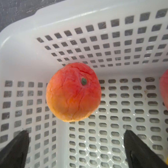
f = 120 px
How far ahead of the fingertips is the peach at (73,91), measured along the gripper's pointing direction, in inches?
1.3 in

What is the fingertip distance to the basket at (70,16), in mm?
91 mm

